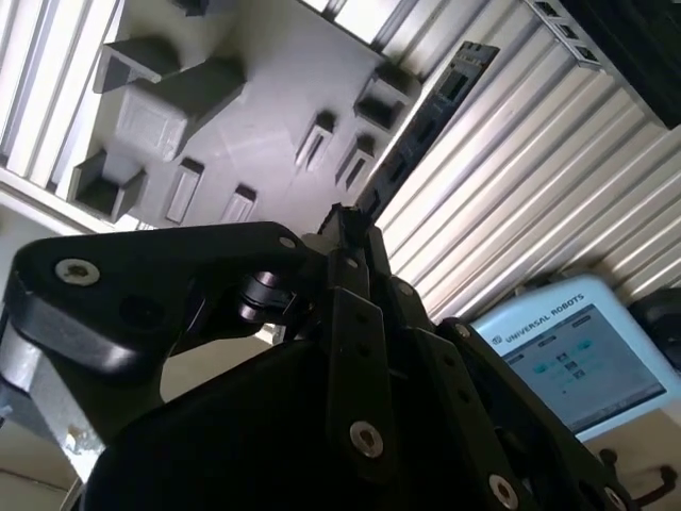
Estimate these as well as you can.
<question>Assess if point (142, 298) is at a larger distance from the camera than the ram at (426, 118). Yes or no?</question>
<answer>no</answer>
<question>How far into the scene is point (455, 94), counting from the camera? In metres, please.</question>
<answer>0.14 m</answer>
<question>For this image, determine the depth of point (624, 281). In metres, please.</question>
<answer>0.40 m</answer>
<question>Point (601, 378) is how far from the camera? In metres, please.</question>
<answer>0.43 m</answer>
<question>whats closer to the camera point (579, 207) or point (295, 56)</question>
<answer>point (295, 56)</answer>
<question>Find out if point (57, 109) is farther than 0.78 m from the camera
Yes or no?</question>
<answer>no</answer>
